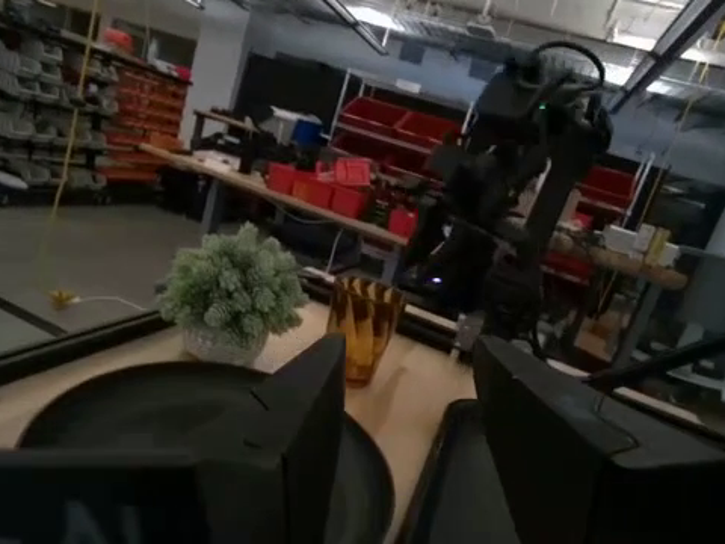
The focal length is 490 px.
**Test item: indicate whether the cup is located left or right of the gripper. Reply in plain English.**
The cup lies to the gripper's left.

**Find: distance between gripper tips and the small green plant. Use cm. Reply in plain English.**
Measured at the fingertips, my distance to the small green plant is 39.4 cm.

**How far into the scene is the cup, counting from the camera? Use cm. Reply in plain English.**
In this image, the depth of the cup is roughly 54.9 cm.

